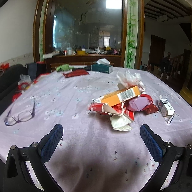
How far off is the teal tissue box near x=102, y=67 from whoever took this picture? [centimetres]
64.4 cm
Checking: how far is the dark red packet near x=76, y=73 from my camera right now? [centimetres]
59.8 cm
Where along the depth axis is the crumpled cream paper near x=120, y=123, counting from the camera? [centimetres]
19.9 cm
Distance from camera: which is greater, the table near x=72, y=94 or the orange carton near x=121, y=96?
the table
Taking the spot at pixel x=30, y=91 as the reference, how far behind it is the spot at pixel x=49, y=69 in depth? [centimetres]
90.7 cm
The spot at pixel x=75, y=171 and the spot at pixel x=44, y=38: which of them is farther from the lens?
the spot at pixel x=44, y=38
